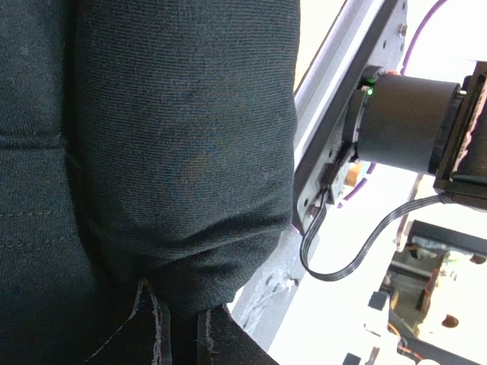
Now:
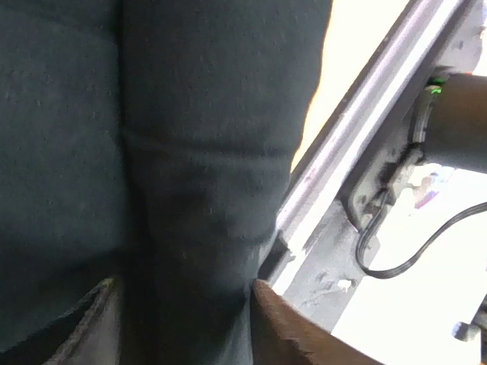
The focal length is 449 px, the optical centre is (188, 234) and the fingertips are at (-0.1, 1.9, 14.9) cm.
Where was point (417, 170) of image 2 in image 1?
[349, 166]
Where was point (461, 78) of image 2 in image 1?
[388, 78]
